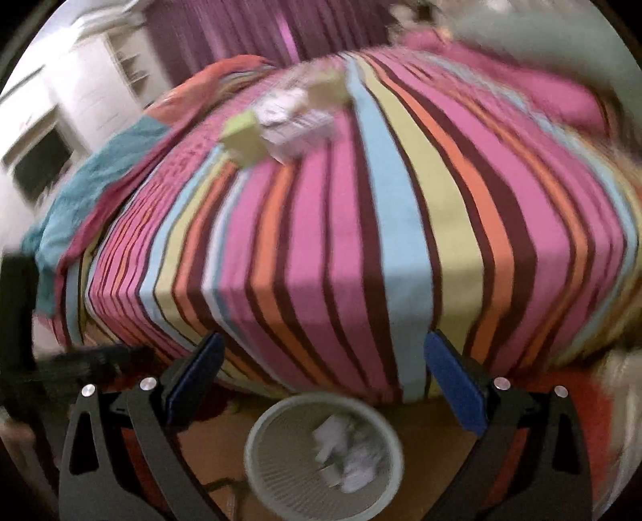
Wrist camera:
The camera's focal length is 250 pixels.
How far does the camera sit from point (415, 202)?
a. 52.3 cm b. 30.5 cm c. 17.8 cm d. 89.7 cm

c.

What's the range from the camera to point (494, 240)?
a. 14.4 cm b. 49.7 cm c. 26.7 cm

a.

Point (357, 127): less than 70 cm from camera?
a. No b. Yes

b.

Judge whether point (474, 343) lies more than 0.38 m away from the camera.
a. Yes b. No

b.

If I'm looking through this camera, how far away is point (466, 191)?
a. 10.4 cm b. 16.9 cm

b.

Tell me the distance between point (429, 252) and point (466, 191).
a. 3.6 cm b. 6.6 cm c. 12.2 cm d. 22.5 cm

b.

